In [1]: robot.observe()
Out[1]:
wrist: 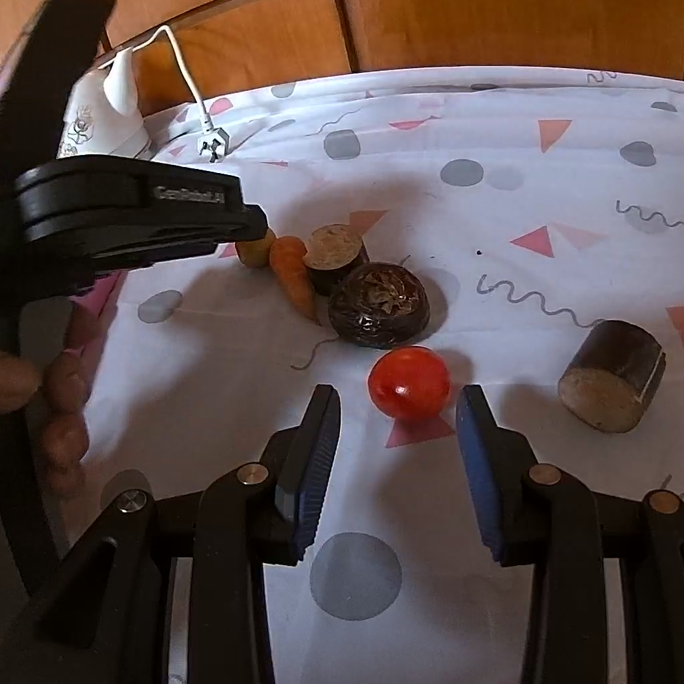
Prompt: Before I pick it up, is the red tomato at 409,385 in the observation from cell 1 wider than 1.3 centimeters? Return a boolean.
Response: true

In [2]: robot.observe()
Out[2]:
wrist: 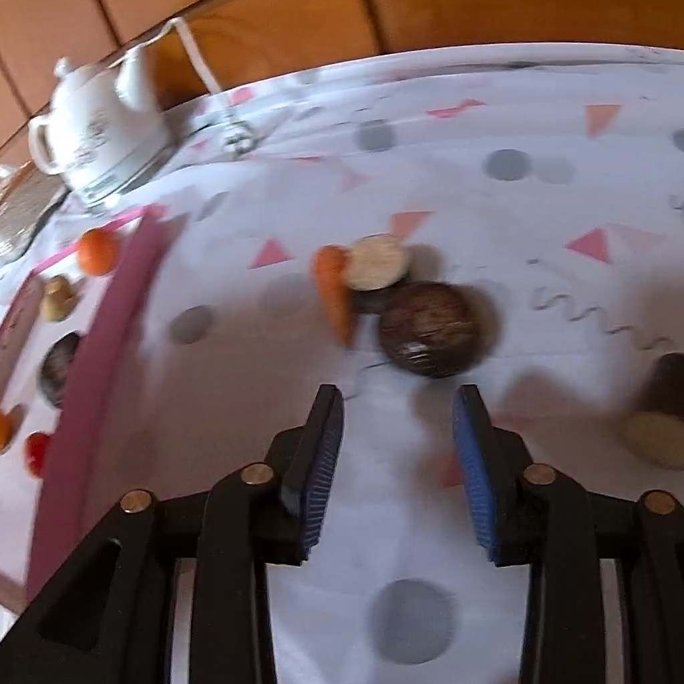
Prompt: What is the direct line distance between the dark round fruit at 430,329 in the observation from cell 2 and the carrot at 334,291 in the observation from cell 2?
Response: 6 centimeters

